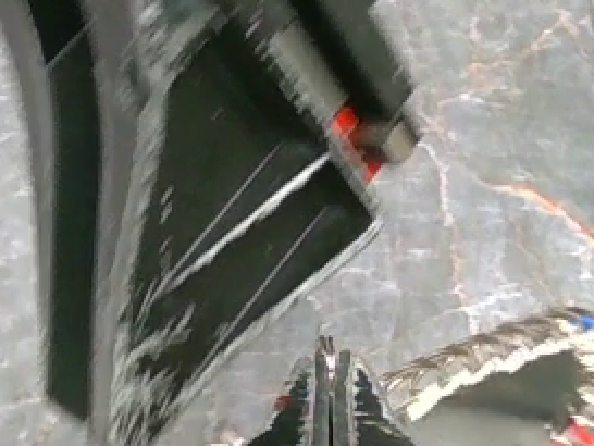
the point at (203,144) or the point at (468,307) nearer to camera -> The point at (203,144)
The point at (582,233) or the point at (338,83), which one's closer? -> The point at (338,83)
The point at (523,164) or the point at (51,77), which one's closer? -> The point at (51,77)
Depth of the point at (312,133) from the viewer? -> 18.0 cm
